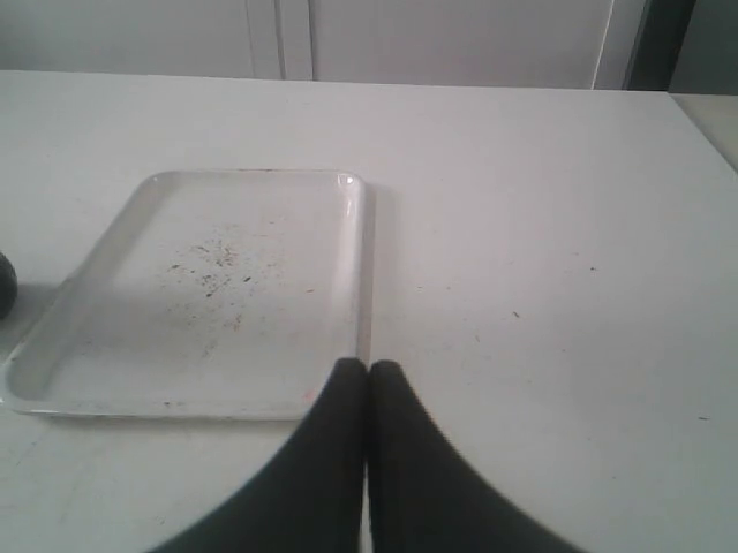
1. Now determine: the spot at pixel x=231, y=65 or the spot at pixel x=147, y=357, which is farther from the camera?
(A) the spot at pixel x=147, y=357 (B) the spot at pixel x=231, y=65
B
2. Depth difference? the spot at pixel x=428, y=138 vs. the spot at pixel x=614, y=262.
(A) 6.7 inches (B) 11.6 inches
A
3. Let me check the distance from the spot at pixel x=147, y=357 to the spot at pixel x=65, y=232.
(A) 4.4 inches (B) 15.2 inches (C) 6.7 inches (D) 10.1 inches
C
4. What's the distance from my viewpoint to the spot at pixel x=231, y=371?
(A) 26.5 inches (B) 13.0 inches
B
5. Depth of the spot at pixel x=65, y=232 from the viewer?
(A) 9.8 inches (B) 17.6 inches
B
